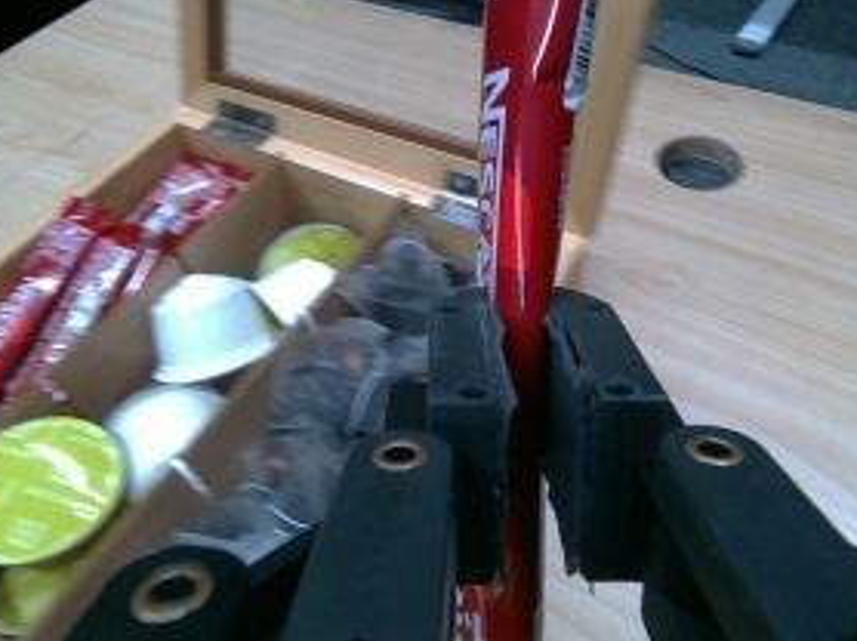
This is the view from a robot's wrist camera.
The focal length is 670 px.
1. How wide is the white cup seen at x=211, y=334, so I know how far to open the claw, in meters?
0.044 m
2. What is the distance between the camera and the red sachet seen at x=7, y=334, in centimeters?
27.8 cm
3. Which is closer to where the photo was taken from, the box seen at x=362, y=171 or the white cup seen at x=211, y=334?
the white cup
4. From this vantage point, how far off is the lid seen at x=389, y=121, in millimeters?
300 mm
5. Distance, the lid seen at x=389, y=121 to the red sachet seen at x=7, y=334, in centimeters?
18.5 cm
